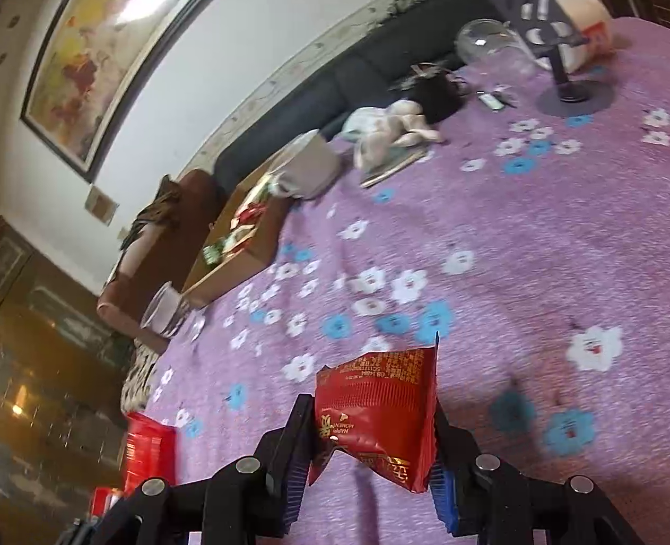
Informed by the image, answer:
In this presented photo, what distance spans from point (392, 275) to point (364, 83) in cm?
119.3

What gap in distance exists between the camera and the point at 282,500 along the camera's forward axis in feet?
0.213

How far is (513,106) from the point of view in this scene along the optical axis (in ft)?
0.838

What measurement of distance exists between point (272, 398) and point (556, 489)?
0.201 meters

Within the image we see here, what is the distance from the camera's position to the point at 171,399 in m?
0.354

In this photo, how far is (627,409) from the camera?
0.078m

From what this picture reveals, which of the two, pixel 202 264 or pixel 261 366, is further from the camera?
pixel 202 264

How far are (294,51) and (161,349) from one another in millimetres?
1489

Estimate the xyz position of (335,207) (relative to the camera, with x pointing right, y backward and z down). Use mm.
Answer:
(-1, -354, -71)

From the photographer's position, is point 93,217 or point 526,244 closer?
point 526,244

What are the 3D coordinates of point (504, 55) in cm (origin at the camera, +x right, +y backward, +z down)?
(17.9, -27.1, -25.4)

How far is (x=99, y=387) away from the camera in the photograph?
2.372 meters

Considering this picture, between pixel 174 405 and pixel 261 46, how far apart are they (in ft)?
5.134

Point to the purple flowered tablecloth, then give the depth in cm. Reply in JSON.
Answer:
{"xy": [568, 251], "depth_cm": 13.9}

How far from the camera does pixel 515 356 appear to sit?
0.420 feet

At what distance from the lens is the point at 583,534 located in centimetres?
3.6

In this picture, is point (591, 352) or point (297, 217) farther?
point (297, 217)

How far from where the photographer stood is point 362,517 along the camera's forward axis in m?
0.124
